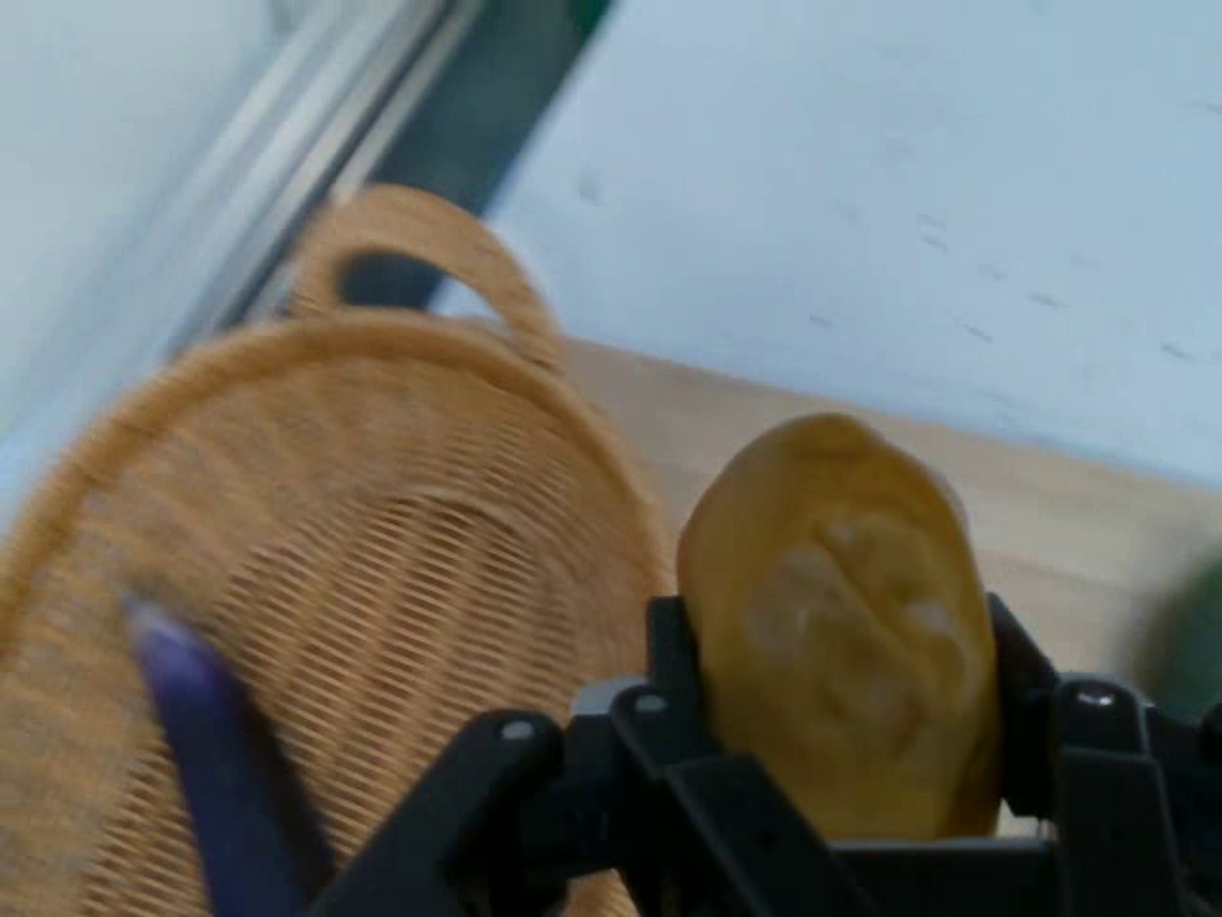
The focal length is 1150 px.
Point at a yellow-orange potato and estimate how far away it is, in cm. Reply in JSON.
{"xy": [841, 619], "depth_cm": 14.5}
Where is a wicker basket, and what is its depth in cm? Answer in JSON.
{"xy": [384, 554], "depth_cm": 47.0}
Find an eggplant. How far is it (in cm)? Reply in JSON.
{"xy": [220, 767], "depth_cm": 42.2}
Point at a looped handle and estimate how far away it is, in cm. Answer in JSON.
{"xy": [411, 251], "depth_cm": 40.1}
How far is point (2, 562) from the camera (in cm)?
43.2
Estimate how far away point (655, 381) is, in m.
0.500
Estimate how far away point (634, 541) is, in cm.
40.2
